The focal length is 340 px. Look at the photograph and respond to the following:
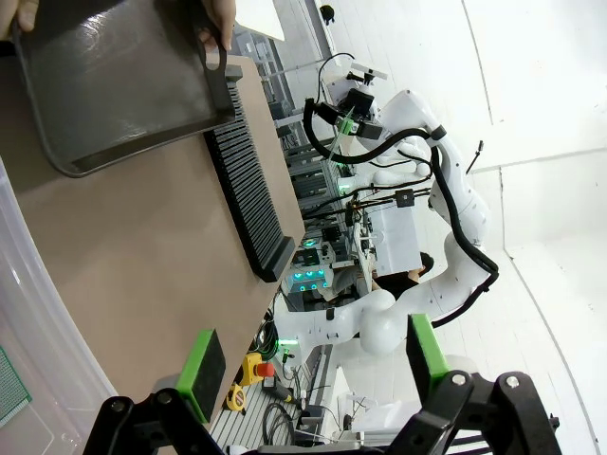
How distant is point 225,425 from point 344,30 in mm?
4265

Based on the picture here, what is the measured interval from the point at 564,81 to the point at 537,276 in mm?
2676

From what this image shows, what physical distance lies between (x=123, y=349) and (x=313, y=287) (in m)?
2.814

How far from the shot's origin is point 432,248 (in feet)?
15.077

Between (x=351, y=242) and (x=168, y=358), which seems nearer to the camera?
(x=168, y=358)

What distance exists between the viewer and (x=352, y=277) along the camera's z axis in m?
3.216

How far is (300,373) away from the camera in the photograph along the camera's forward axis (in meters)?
1.200

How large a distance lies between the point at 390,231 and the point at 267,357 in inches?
78.61

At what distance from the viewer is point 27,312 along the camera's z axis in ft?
0.739

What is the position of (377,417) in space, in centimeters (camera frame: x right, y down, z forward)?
(31.8, 79.6, 131.2)

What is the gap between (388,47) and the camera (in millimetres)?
3709

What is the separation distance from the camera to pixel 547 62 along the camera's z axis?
3.219 metres

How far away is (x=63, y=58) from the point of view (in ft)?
0.973

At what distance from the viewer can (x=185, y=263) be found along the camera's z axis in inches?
20.75

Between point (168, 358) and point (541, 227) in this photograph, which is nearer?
point (168, 358)

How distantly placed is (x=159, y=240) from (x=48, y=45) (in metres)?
0.315

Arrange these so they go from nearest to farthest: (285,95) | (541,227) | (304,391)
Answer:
(304,391), (285,95), (541,227)

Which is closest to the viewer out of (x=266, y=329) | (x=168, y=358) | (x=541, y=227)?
(x=168, y=358)

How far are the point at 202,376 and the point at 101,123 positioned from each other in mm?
371

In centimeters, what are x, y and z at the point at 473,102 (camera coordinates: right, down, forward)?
(215.1, -163.6, 376.5)

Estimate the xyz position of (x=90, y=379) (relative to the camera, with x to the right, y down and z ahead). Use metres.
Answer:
(-0.179, 0.124, 0.232)

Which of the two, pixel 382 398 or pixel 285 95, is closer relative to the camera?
pixel 382 398

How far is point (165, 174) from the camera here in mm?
511
